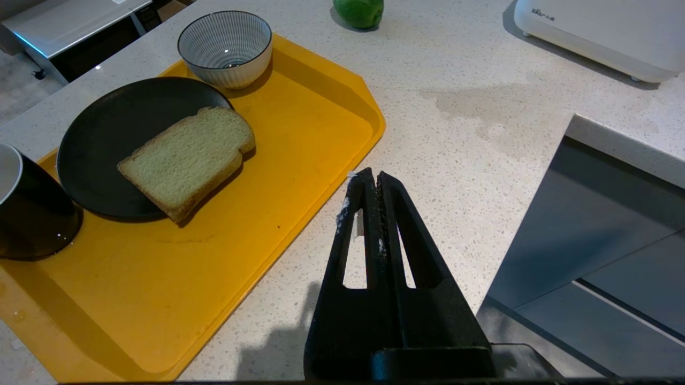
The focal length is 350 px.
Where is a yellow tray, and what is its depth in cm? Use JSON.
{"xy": [300, 160], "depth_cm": 41.9}
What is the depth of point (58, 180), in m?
0.399
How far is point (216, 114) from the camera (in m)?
0.410
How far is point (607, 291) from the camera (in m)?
0.727
